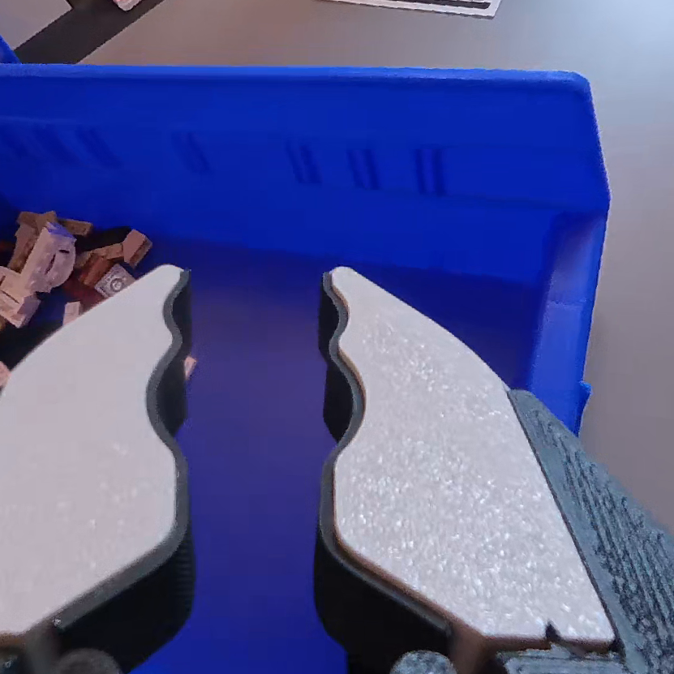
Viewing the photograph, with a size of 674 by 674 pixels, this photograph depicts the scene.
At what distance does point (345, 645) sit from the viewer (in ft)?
0.257

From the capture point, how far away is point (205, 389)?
0.923ft

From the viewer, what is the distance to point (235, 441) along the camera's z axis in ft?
0.886

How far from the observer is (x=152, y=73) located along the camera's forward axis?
21.8 centimetres

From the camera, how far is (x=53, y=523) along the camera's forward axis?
7.1 cm

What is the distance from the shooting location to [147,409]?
0.288 feet

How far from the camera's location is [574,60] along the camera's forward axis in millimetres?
307

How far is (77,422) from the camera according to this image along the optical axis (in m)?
0.084

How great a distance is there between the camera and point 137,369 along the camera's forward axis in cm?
9.4
